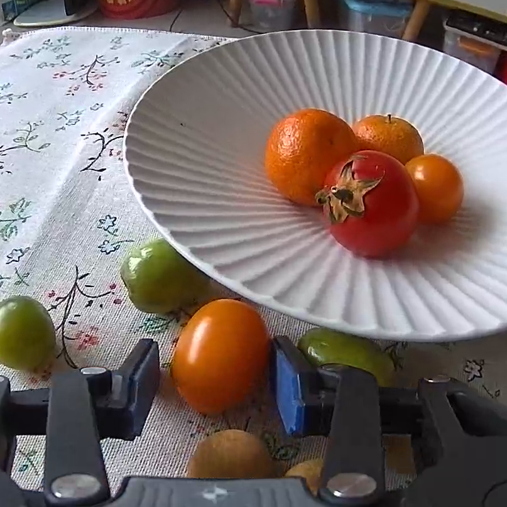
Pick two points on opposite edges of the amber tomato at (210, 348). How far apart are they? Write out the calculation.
True size ≈ 2.7 cm
Edges: (184, 328), (257, 384)
Size in the image = √((257 - 184)² + (384 - 328)²) = 92 px
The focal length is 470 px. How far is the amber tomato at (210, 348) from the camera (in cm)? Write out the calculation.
Depth = focal length · true size / size in the image = 470 · 2.7 / 92 = 13.8 cm
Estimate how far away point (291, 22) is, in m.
1.096
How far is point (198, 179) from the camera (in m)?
0.187
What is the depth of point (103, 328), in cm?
17.5
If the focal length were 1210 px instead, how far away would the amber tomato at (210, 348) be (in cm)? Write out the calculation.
Depth = focal length · true size / size in the image = 1210 · 2.7 / 92 = 35.5 cm
